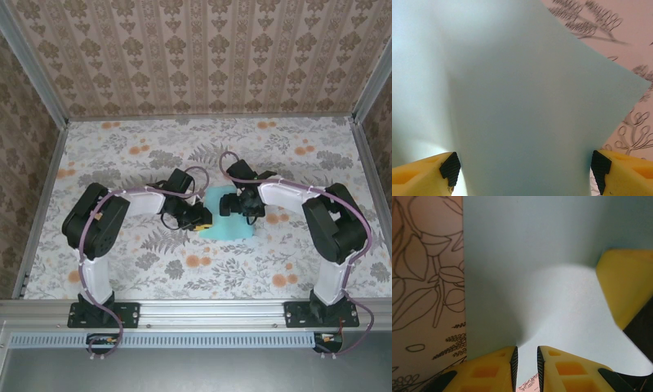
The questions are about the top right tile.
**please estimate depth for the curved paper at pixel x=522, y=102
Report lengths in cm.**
9.3

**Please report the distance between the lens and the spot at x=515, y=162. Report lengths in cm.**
10.3

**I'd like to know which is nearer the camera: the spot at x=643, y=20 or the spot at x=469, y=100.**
spot at x=643, y=20

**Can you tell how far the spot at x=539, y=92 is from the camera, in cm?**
9.0

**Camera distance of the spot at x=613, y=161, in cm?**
7.4

